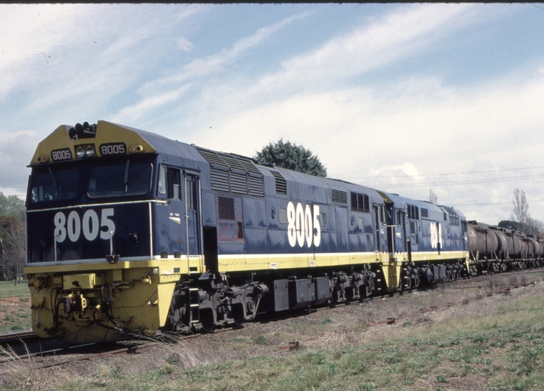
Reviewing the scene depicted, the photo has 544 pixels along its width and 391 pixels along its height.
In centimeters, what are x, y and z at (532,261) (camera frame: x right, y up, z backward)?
(2727, -697, -6063)

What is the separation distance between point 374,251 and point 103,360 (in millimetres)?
15798

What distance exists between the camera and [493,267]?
47609 millimetres

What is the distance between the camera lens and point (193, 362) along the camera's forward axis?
1012cm

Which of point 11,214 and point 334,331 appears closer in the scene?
point 334,331

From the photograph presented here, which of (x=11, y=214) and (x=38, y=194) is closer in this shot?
(x=38, y=194)

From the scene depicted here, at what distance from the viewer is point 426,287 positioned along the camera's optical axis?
107 feet

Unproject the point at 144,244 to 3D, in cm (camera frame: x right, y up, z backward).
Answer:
(-264, -100, -1196)

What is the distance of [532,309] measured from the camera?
17458 millimetres

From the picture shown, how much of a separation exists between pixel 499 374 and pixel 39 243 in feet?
31.6

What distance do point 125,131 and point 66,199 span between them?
1986 mm

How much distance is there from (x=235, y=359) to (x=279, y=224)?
23.3ft

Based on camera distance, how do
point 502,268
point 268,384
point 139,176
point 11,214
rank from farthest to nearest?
point 11,214
point 502,268
point 139,176
point 268,384

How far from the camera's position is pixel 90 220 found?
12343mm

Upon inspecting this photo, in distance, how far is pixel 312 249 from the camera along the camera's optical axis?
19.3 m

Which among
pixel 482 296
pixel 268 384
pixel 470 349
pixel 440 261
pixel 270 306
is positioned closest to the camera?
pixel 268 384

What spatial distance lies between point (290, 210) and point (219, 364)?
8.84 metres

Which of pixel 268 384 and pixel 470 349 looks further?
pixel 470 349

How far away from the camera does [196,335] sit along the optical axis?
13700mm

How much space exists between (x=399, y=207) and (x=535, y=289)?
7.00m

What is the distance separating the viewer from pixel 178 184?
1306 cm

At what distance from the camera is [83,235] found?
40.6 ft

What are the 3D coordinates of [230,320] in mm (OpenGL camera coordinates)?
(-1087, -3282, -15168)
